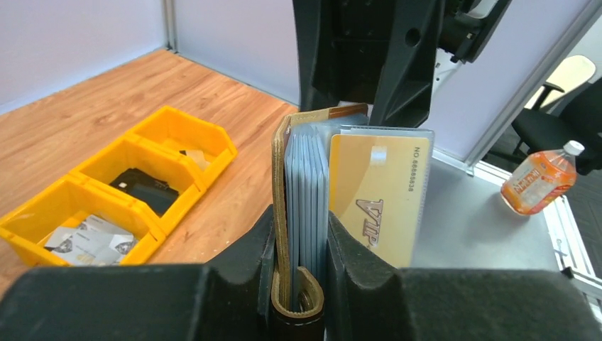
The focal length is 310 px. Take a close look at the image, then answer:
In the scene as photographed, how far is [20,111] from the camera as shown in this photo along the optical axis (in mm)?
655

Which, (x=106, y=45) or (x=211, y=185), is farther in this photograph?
(x=106, y=45)

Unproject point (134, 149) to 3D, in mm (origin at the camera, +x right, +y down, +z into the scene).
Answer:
(-322, -45, 570)

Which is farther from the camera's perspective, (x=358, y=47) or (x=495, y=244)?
(x=495, y=244)

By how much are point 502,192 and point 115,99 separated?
40.05 inches

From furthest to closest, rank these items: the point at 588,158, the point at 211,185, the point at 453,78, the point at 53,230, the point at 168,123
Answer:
1. the point at 588,158
2. the point at 453,78
3. the point at 168,123
4. the point at 211,185
5. the point at 53,230

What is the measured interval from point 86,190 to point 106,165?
0.273ft

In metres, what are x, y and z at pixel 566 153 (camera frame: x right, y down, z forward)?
(0.584, -0.046, 0.679)

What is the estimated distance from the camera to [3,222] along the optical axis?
408 millimetres

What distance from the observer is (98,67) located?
818 millimetres

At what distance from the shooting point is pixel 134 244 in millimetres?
496

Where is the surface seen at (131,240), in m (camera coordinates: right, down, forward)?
(-0.286, 0.109, 0.498)

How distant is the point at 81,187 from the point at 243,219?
26.4 centimetres

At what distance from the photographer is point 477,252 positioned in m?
0.659

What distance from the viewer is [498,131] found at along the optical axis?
0.790 m

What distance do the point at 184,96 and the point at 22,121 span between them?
0.340 metres

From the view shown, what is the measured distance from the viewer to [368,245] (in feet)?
0.570

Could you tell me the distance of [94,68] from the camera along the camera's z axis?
31.77 inches

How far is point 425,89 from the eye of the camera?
0.191 m

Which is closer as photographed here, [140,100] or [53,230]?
[53,230]

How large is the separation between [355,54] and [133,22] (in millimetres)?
916

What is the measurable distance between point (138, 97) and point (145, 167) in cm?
28.2

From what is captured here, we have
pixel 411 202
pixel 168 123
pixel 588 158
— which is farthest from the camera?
pixel 588 158
